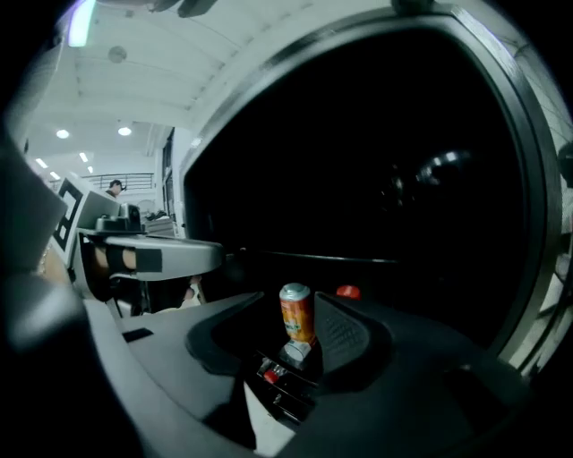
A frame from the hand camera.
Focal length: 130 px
Question: Tell me if point (303, 301) is nearer to the camera than 0.6 m.
[a] No
[b] Yes
Answer: [b]

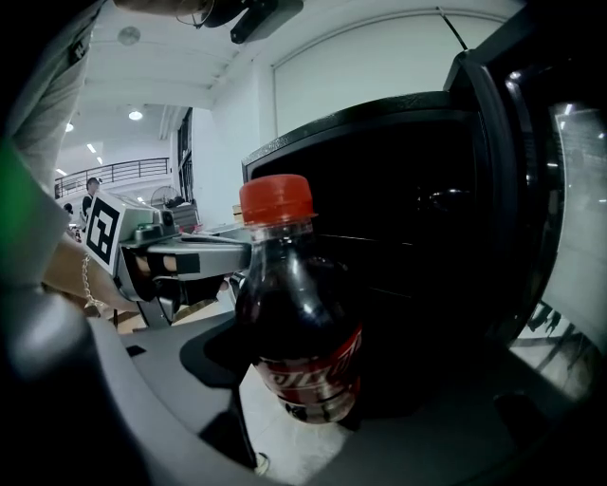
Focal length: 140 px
Question: Tell me if point (241, 132) is nearer to the camera than 0.8 m.
[a] No
[b] Yes
Answer: [a]

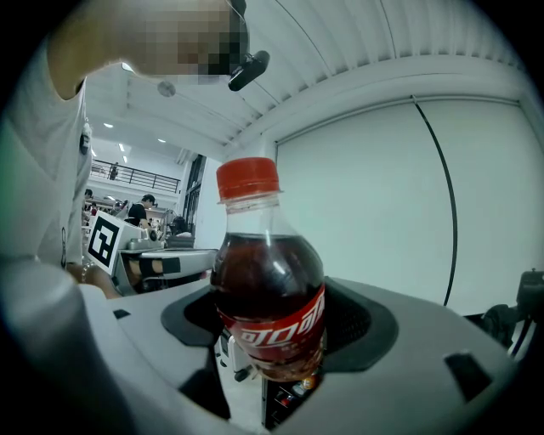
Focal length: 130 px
Question: Tell me if point (215, 188) is nearer to the camera than 4.1 m.
[a] Yes
[b] No
Answer: [a]

